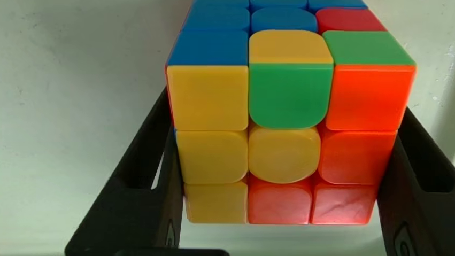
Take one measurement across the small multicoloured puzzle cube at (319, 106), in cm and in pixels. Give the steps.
Physical size ≈ 5.8 cm
Edge pixels: (170, 106), (404, 107)
Size in pixels = √((404 − 170)² + (107 − 106)²) = 234 px
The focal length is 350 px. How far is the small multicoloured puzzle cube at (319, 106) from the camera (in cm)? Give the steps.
Depth = focal length × physical size ÷ size in pixels = 350 × 5.8 ÷ 234 = 8.7 cm
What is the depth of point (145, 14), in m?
0.129
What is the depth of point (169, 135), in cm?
9.8
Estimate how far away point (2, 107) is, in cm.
15.1
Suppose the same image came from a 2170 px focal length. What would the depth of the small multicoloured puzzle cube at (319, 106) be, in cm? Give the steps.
Depth = focal length × physical size ÷ size in pixels = 2170 × 5.8 ÷ 234 = 53.8 cm
